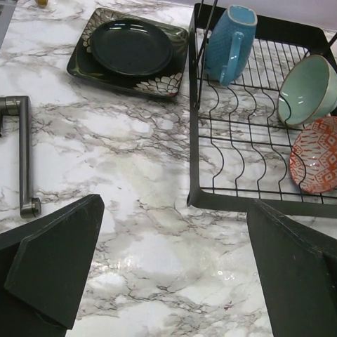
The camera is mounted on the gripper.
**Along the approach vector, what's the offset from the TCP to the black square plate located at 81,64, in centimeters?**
36.2 cm.

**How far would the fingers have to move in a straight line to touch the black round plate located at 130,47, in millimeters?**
445 mm.

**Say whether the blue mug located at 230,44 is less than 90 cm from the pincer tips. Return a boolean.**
True

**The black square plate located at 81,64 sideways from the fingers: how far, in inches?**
Left: 6.4 in.

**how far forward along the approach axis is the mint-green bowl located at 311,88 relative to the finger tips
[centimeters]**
33.3 cm.

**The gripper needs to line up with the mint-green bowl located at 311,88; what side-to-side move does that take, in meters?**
Right: 0.236 m.

